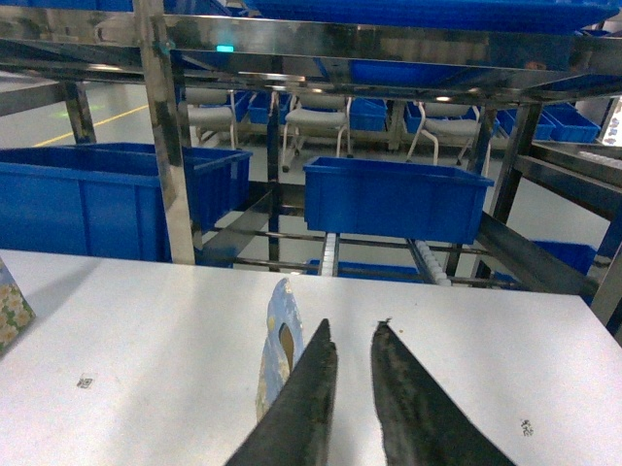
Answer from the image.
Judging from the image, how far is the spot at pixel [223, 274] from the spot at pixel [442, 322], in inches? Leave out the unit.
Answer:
12.7
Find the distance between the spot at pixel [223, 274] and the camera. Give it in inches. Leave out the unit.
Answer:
23.3
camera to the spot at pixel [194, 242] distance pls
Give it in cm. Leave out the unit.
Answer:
60.5
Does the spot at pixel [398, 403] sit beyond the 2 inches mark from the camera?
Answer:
Yep
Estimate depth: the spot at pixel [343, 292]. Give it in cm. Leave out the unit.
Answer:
57.2
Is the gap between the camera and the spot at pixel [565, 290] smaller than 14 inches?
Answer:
Nope
